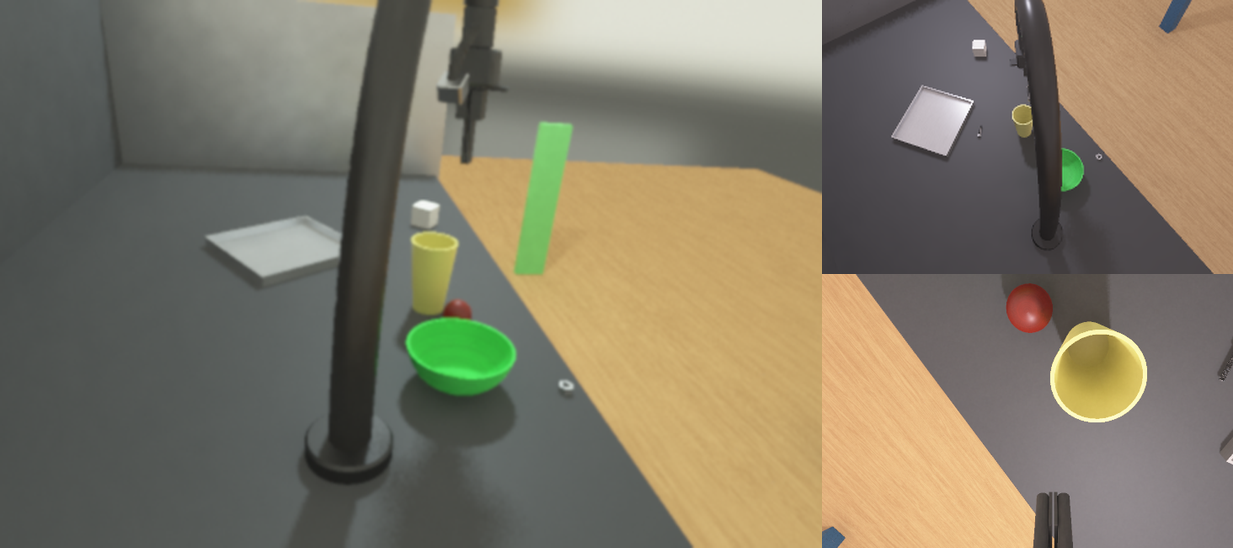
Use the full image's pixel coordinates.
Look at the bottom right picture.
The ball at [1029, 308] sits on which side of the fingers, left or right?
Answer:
left
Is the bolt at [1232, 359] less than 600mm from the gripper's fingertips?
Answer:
Yes.
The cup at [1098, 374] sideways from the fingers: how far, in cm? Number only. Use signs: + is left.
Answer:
-4.4
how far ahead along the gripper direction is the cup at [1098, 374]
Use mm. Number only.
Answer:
199
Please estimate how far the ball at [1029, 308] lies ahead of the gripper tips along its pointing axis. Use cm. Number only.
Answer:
18.8
